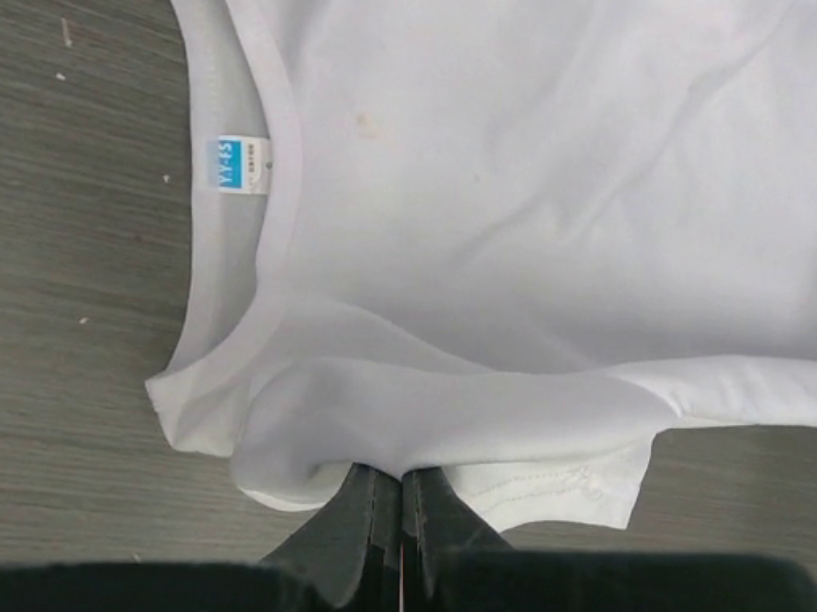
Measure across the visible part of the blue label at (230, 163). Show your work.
Physical size ≈ 2.1 cm
Edges: (230, 139), (230, 187)
Size in pixels = 187 - 139 = 48 px
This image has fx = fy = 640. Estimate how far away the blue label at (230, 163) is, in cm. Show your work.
Distance = focal length · physical size / size in pixels = 640 · 2.1 / 48 = 28.0 cm
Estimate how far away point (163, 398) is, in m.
0.286
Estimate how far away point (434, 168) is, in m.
0.313
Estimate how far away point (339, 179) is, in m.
0.299
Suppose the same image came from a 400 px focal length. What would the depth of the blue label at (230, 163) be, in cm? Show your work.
Distance = focal length · physical size / size in pixels = 400 · 2.1 / 48 = 17.5 cm
